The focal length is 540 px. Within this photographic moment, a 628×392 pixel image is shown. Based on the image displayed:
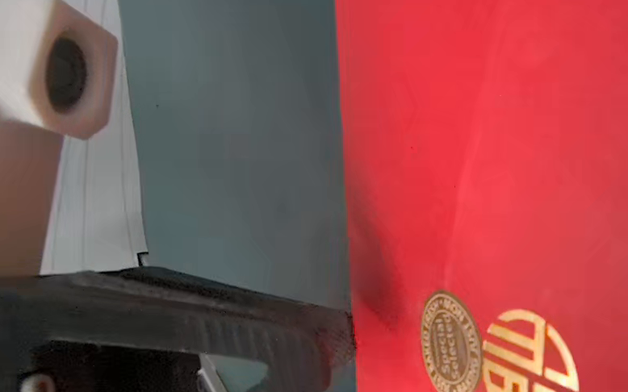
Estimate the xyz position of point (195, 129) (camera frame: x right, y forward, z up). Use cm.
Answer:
(-5.9, 32.0, 3.0)

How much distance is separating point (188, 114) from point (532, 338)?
26.1 centimetres

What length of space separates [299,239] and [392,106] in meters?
0.08

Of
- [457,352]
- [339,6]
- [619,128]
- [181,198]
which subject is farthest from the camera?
[181,198]

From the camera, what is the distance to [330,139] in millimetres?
175

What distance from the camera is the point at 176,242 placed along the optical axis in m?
0.40

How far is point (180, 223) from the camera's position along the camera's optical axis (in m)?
0.39

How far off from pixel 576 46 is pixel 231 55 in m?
0.18

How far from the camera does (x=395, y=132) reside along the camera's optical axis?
14.1 centimetres

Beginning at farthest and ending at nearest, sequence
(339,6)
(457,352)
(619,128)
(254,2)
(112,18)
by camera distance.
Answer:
(112,18)
(254,2)
(339,6)
(457,352)
(619,128)

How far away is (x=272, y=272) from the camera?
0.772ft

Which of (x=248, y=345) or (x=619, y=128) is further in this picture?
(x=248, y=345)

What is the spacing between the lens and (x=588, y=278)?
87 mm

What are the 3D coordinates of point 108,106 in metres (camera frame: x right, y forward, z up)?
(-0.054, 0.171, 0.021)

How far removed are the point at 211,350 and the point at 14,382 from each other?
3.8cm

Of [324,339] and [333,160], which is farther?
[333,160]

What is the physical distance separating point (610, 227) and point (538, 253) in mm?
16

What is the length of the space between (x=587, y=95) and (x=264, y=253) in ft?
0.56

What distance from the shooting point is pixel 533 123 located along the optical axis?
98mm

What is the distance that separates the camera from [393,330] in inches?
5.79

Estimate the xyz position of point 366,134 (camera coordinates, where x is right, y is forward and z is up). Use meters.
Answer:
(0.016, 0.153, 0.015)

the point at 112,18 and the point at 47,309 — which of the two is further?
the point at 112,18

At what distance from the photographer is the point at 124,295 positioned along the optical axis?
13.0 centimetres
